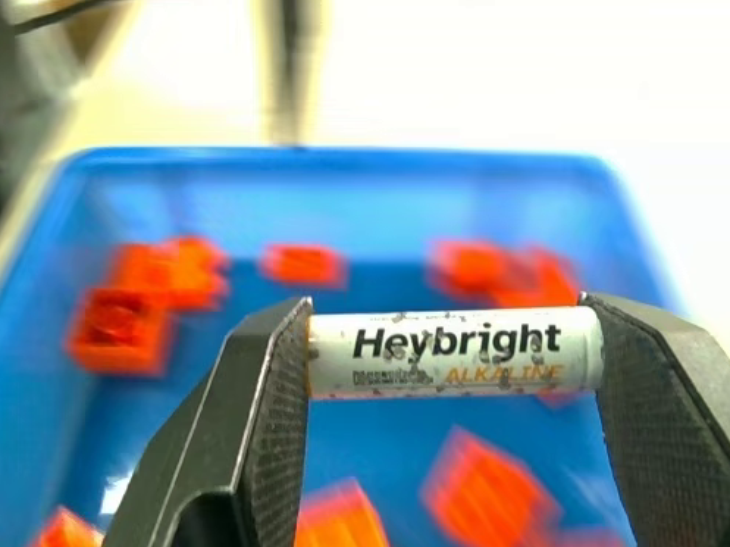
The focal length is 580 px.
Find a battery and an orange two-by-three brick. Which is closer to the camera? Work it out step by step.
Battery: at (486, 352), depth ~ 9.3 cm
Orange two-by-three brick: at (482, 496), depth ~ 18.2 cm
Comparison: 9.3 < 18.2
Answer: battery
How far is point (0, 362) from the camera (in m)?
0.18
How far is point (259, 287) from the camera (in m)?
0.25
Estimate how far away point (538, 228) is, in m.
0.25
